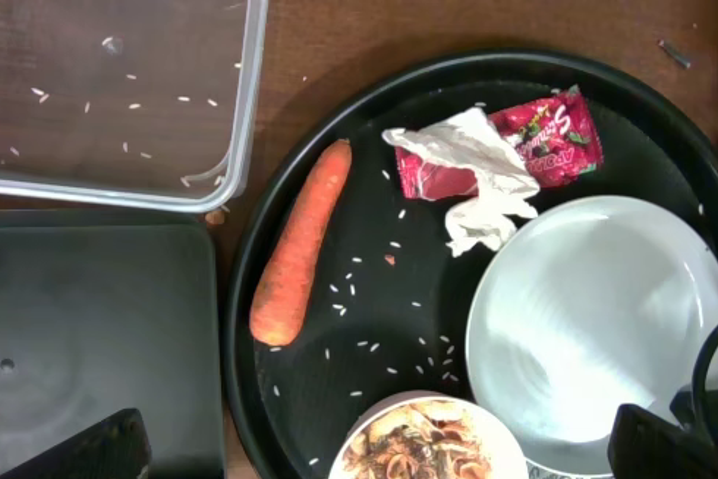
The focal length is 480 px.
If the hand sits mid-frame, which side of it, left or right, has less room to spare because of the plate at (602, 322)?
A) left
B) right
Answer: B
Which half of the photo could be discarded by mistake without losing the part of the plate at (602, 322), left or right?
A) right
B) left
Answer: B
